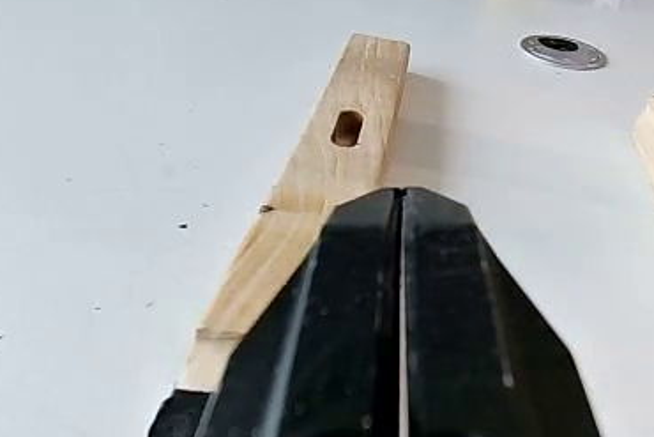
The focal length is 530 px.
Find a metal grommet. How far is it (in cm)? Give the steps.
Pixel: (564, 52)
Edges: (522, 40), (605, 64)
Apparent size = sqrt((605 - 522)^2 + (64 - 40)^2) = 86 px
Real size: about 5.8 cm
Distance from the camera = focal length * real size / apparent size = 530 * 5.8 / 86 = 35.7 cm
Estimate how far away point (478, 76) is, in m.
0.325
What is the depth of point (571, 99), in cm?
30.9
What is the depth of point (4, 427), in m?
0.124
